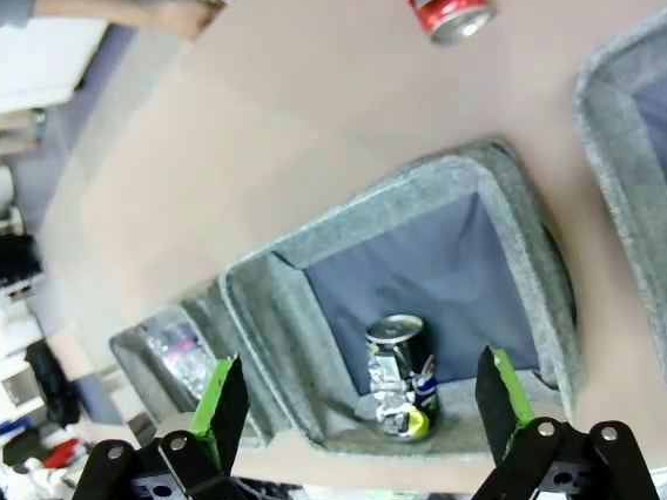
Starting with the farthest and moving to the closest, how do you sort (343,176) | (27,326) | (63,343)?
(27,326), (63,343), (343,176)

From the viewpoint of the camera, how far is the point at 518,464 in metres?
0.082

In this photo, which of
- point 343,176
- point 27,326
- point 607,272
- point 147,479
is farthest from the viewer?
point 27,326

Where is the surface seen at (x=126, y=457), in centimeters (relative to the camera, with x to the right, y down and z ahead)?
(-5.0, 5.1, 8.8)

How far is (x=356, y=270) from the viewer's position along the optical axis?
1.336 ft

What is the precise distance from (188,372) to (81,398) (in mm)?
1517

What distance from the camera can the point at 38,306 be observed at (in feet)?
14.965

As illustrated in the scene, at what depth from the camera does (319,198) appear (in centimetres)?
41.5

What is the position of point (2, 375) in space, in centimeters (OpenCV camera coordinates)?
(-403.6, 152.6, 399.9)

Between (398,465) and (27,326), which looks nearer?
(398,465)

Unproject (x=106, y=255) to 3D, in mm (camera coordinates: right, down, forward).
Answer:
(-429, 9, 739)

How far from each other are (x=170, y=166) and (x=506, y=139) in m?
0.422

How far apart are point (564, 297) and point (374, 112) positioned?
214 millimetres

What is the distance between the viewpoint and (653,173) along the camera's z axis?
232 millimetres

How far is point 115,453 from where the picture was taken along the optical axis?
89 millimetres

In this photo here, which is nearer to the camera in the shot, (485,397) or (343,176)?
(485,397)

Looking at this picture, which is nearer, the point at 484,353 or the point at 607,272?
the point at 484,353

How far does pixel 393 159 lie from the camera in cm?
35.7

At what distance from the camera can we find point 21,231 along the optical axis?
12.744 ft

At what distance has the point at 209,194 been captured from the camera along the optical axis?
1.662 feet

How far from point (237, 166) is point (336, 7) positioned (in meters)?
0.206

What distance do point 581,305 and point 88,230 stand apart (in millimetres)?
828

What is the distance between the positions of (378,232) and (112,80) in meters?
2.427
